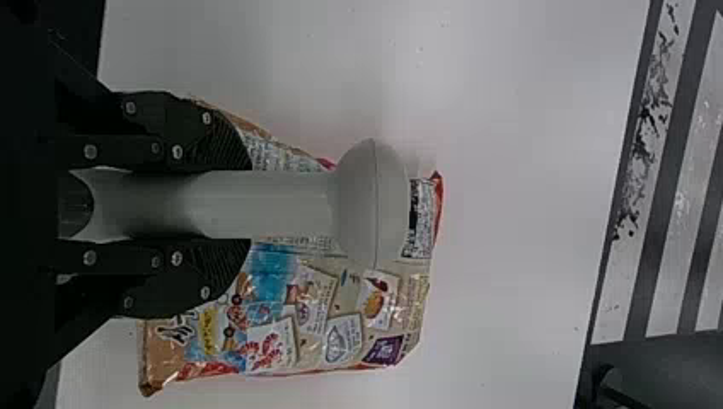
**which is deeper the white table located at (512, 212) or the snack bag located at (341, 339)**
the white table

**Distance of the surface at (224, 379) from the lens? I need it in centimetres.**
roughly 26.5 centimeters

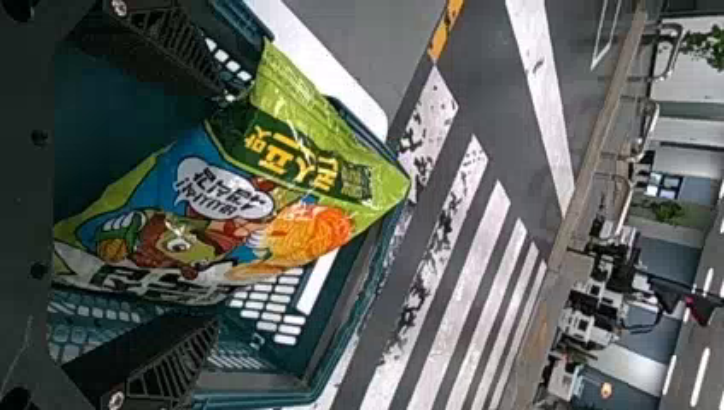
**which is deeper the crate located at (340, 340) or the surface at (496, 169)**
the surface at (496, 169)

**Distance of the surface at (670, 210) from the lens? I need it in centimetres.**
roughly 1151.9 centimeters

